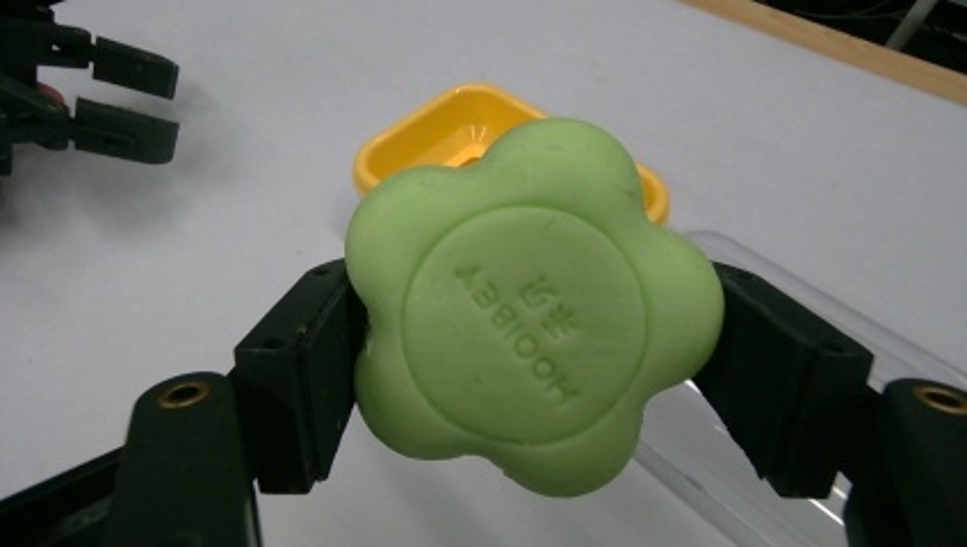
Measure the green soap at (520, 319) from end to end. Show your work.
True size ~ 5.6 cm
Edges: (408, 171), (627, 460)
Apparent size = sqrt((627 - 408)**2 + (460 - 171)**2) = 363 px
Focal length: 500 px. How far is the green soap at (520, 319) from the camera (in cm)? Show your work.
Distance from the camera = focal length * true size / apparent size = 500 * 5.6 / 363 = 7.7 cm
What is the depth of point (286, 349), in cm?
6.6
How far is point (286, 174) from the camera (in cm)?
27.4
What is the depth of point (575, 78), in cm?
32.1
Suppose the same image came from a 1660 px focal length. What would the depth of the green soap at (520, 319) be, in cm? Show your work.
Distance from the camera = focal length * true size / apparent size = 1660 * 5.6 / 363 = 25.6 cm
